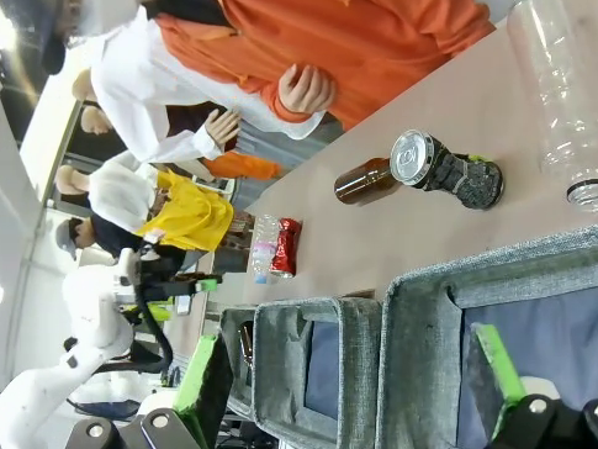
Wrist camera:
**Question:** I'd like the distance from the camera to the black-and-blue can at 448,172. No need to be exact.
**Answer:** About 440 mm.

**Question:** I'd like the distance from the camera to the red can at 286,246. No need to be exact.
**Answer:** About 967 mm.

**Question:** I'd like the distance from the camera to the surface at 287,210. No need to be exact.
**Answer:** About 1089 mm.

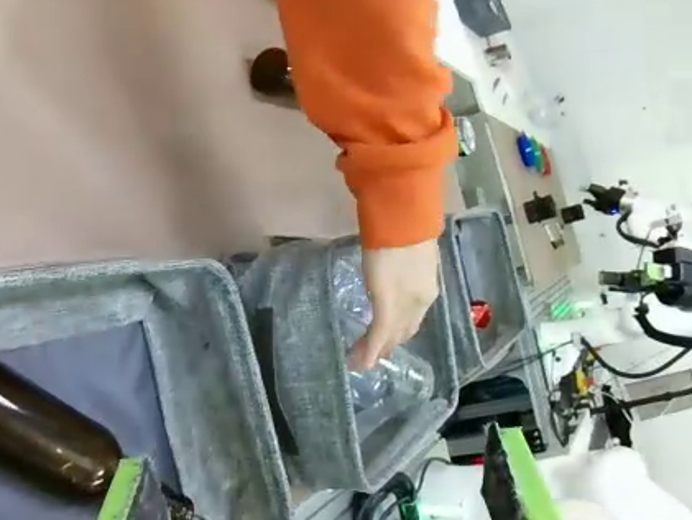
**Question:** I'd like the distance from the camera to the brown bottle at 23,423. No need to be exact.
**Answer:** About 283 mm.

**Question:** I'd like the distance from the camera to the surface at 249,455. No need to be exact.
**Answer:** About 435 mm.

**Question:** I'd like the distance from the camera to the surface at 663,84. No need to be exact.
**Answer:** About 3021 mm.

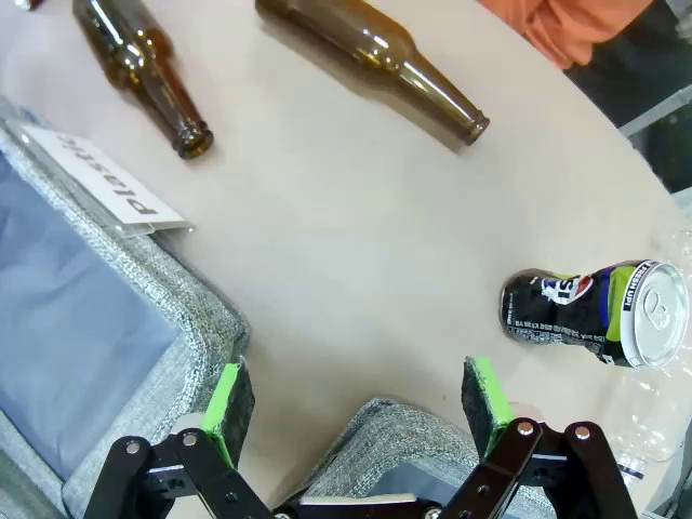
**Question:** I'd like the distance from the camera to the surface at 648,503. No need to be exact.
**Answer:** About 279 mm.

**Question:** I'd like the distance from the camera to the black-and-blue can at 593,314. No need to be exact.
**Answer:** About 182 mm.

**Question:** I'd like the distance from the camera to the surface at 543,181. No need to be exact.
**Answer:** About 296 mm.

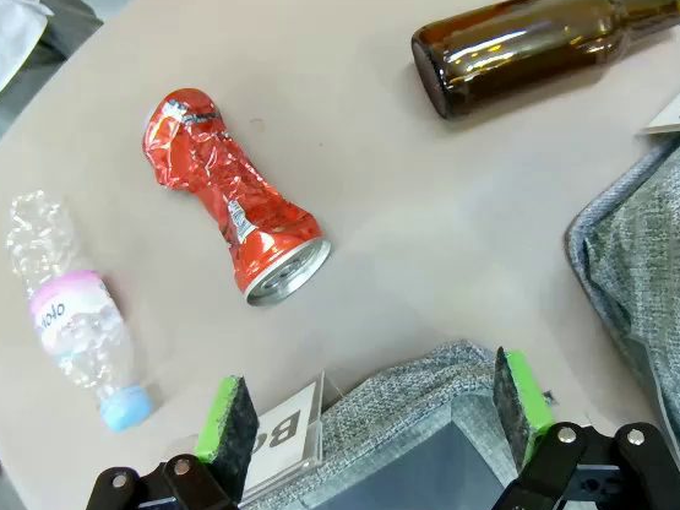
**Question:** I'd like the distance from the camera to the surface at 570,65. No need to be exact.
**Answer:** About 199 mm.

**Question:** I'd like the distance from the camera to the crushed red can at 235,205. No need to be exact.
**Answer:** About 215 mm.

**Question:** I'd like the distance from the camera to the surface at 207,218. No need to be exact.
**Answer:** About 267 mm.

